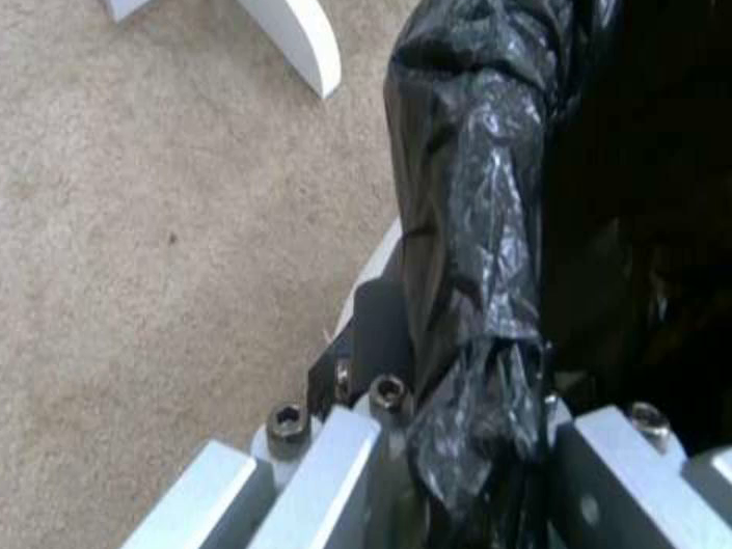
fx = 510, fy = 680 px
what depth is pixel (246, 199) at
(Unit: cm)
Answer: Depth: 40.9 centimetres.
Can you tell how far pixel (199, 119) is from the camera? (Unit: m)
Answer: About 0.419 metres from the camera.
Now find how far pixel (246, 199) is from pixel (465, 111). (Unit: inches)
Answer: They're about 13.0 inches apart.
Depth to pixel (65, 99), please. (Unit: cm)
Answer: Its depth is about 39.6 centimetres.
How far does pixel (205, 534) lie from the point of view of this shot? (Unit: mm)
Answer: Depth: 71 millimetres.
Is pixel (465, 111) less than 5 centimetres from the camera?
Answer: No
